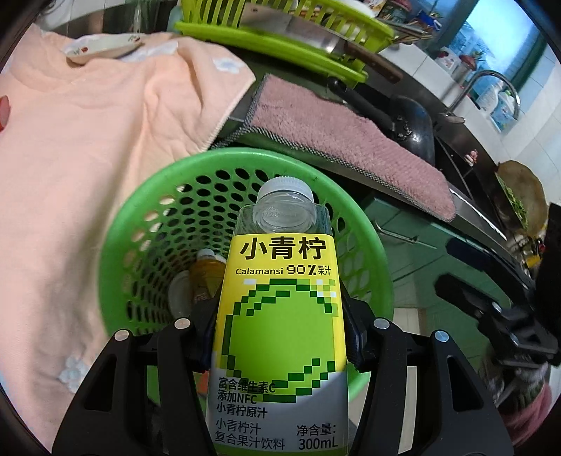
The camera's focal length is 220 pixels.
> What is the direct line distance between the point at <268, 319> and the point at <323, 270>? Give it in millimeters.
31
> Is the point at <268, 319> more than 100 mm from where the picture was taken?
no
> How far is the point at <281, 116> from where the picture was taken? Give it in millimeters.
225
